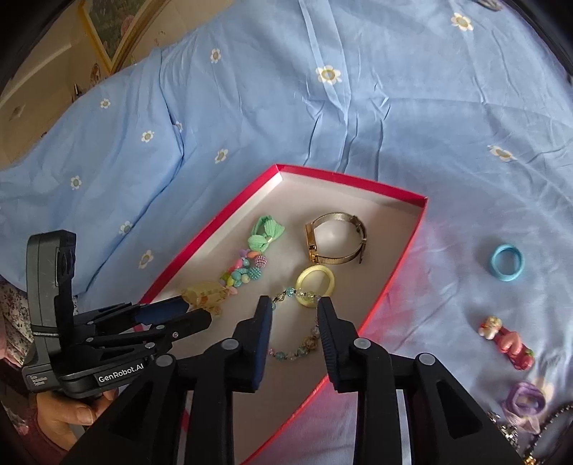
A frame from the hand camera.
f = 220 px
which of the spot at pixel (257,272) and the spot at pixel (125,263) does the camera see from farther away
the spot at pixel (125,263)

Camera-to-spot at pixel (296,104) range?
37.8 cm

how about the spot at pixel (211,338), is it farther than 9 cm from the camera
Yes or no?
yes

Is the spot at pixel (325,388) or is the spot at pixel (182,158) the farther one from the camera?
the spot at pixel (182,158)

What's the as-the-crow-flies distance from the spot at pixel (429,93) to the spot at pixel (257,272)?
39.9 cm

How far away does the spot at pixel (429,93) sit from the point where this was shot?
25.5 cm

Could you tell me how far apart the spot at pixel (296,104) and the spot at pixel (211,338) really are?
42.8 cm

